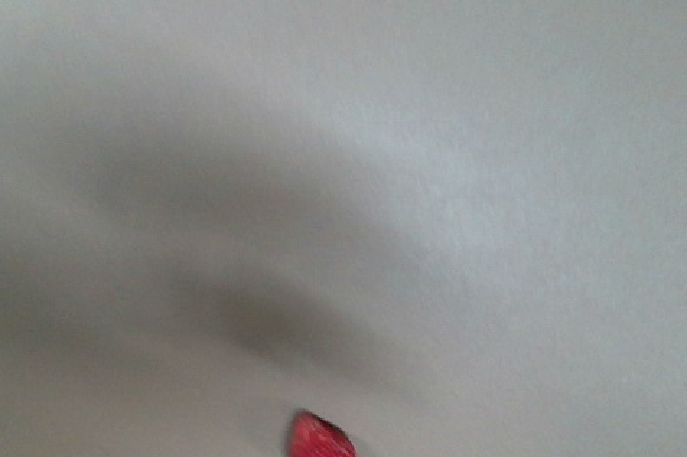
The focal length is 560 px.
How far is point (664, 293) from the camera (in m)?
0.24
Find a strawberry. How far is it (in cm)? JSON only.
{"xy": [321, 451], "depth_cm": 25.3}
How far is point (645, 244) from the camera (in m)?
0.23
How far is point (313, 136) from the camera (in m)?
0.24
